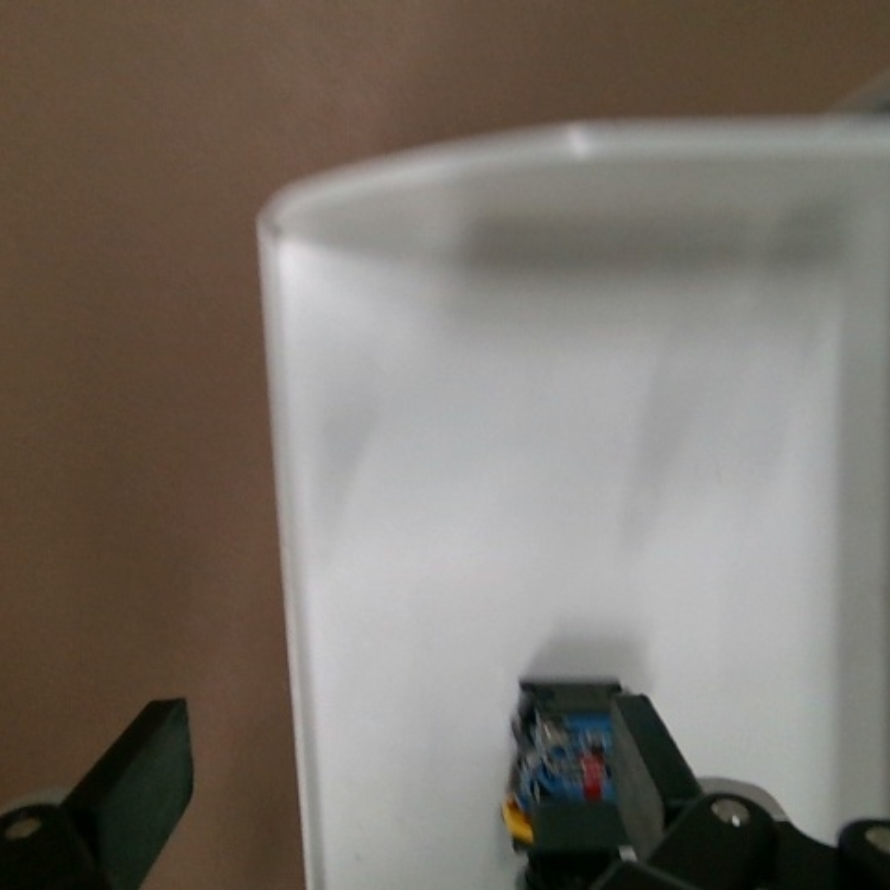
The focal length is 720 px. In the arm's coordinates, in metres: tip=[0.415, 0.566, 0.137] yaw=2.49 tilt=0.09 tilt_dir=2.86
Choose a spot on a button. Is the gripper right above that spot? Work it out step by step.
Button: at (568, 772)
Spot straight below the gripper: (393, 614)
Offset right in the image ≈ 0.051 m
Offset up in the image ≈ -0.044 m
Image right, in the arm's axes = (cos(yaw), sin(yaw)) = (cos(2.49), sin(2.49)) = (-0.795, 0.606)
Image up, in the arm's axes = (-sin(yaw), cos(yaw)) = (-0.606, -0.795)
Move = offset right · image right + offset up · image up = 0.051 · (-0.795, 0.606) + (-0.044) · (-0.606, -0.795) = (-0.014, 0.066) m
New position = tip + move = (0.415, 0.566) + (-0.014, 0.066) = (0.401, 0.632) m
Length of the move = √((-0.014)² + 0.066²) = 0.067 m
Lined up (within 0.02 m)? 0.067 ≥ 0.02, so no
